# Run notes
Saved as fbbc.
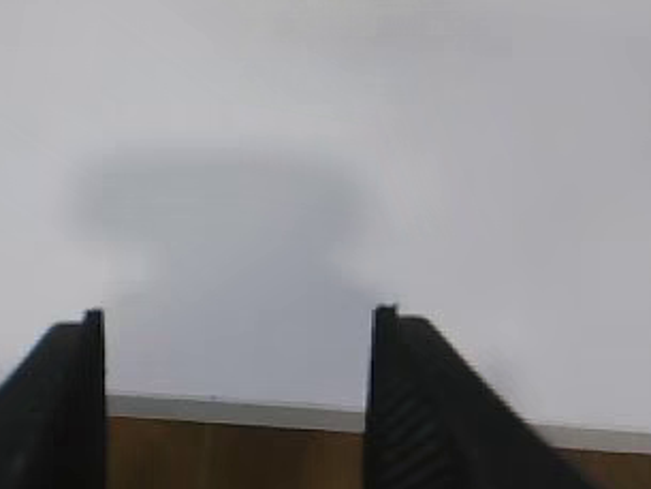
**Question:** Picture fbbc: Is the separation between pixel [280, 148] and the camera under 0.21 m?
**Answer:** nope

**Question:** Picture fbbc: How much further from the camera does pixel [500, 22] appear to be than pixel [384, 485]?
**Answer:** 0.311 m

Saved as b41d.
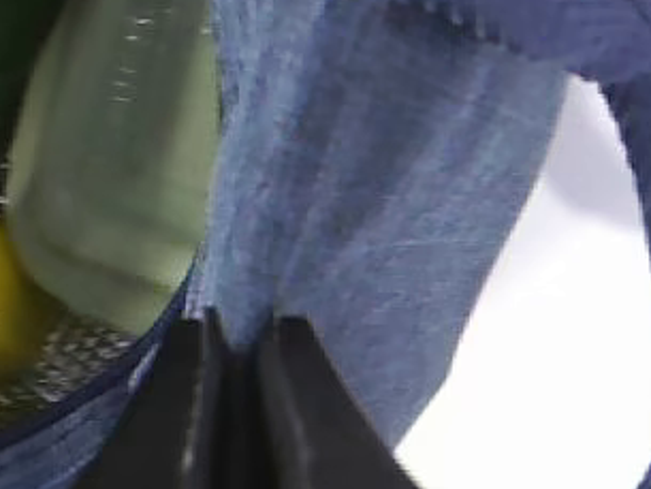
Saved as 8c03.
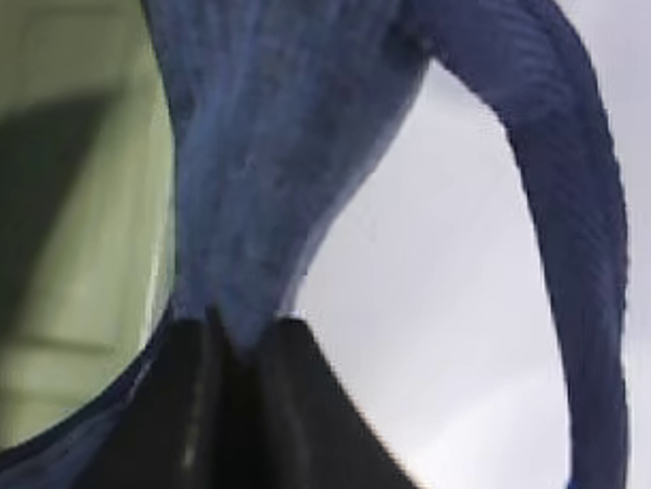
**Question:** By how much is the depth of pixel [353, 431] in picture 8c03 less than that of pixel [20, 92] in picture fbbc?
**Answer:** 0.293 m

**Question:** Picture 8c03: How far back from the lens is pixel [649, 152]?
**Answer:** 0.376 m

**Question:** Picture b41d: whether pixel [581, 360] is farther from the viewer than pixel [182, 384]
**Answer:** yep

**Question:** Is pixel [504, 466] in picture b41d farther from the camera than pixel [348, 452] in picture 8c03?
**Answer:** yep

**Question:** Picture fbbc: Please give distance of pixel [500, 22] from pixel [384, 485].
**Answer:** 0.338 m

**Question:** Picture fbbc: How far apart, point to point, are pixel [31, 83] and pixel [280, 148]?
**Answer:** 0.099 m

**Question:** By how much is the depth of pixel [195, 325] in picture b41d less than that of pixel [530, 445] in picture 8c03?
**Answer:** 0.253 m

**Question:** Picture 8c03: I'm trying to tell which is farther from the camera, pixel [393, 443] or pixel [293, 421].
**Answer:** pixel [393, 443]

